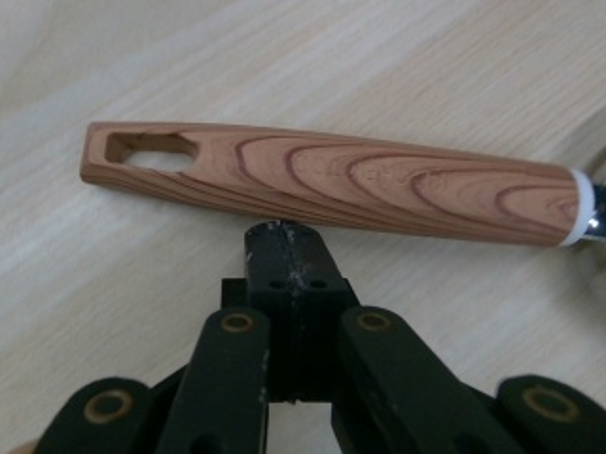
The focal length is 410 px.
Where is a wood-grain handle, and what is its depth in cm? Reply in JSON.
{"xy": [338, 178], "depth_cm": 11.2}
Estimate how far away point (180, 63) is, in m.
0.118
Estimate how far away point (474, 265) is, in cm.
12.6
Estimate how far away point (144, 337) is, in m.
0.117
